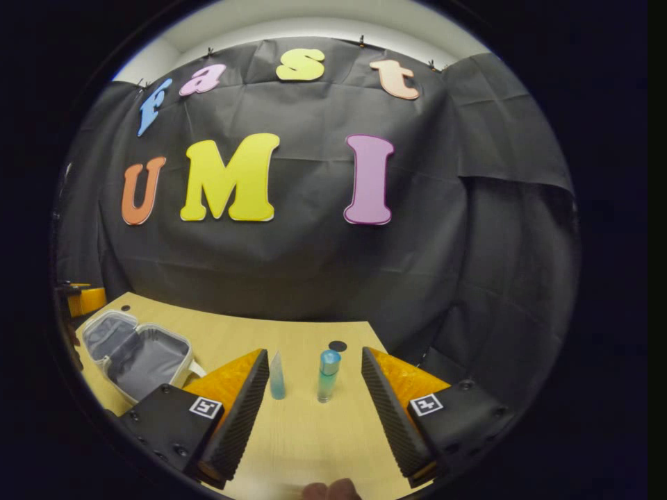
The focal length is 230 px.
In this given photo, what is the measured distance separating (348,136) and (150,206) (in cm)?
86.2

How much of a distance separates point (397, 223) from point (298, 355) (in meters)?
0.586

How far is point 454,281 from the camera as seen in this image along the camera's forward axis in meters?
0.867

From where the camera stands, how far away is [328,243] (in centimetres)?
70.2

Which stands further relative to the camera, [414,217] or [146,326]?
[414,217]

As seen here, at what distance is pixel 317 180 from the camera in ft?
2.162

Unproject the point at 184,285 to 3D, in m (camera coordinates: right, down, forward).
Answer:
(-0.582, 0.159, 0.697)

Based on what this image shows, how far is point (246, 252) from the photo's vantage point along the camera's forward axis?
0.679 m

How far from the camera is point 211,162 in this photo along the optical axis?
62.6 cm

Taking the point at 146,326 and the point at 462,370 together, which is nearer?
the point at 146,326

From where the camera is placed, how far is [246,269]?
0.693 m

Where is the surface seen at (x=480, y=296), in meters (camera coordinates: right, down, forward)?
(0.637, 0.218, 0.758)

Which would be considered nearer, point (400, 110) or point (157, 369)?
point (157, 369)

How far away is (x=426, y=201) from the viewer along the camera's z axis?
768 millimetres

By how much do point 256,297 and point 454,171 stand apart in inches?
39.53

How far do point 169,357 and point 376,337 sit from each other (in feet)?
2.098

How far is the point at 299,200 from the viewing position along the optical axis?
0.668 metres

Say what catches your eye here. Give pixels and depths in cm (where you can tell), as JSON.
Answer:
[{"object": "blue-capped bottle", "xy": [327, 375], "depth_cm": 34.3}, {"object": "open suitcase", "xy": [137, 354]}, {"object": "worktop", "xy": [300, 444]}, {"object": "blue tube", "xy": [277, 375], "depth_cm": 34.6}]
